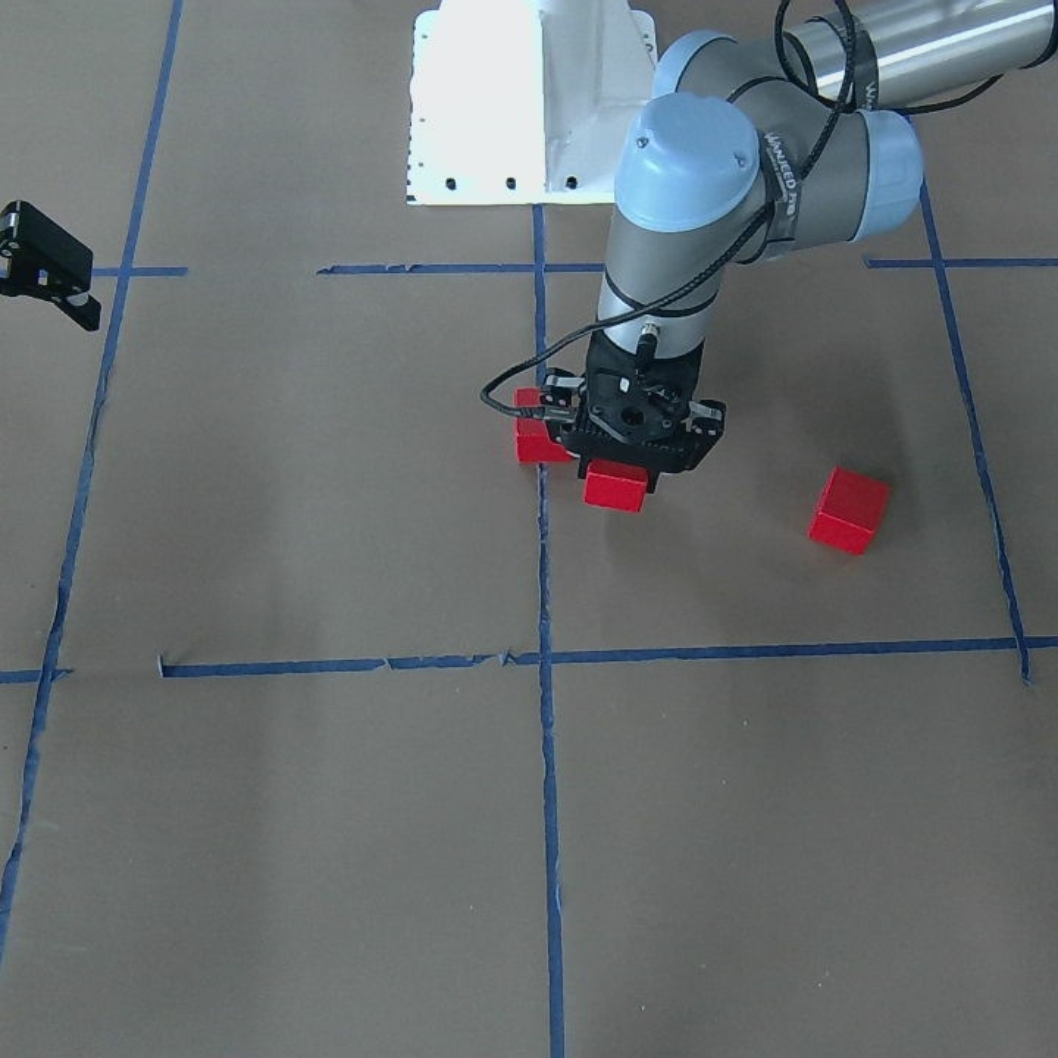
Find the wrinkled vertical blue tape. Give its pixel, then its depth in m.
(948, 316), 0.997 m
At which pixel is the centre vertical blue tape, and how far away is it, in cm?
(553, 848), 77.6 cm
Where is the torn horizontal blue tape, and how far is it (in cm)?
(274, 667), 82.0 cm
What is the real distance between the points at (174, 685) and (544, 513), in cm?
33.2
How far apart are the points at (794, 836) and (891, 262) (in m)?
0.575
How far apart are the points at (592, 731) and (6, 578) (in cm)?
50.4
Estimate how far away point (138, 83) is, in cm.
107.0
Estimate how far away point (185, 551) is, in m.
0.859
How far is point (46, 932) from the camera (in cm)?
73.5
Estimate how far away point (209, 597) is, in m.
0.845
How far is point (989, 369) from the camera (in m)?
0.970
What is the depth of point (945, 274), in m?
1.015
